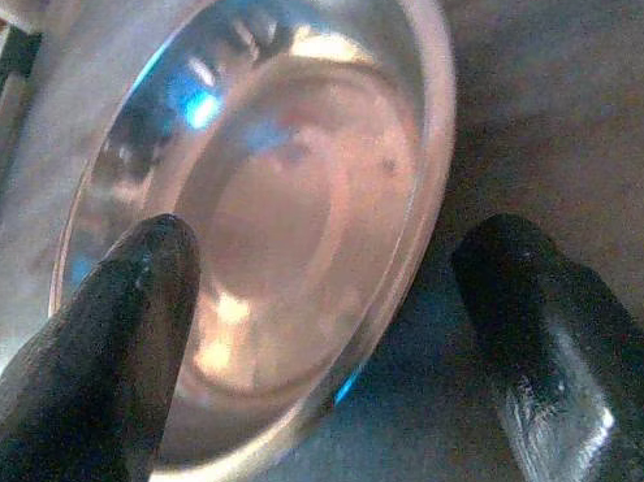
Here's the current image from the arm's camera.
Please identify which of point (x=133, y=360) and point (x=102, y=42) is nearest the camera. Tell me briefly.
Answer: Point (x=133, y=360), by the look of it.
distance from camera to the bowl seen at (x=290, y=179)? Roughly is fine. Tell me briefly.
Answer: Looks like 16 centimetres.
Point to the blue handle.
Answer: I can't answer that: there isn't a blue handle in the photo.
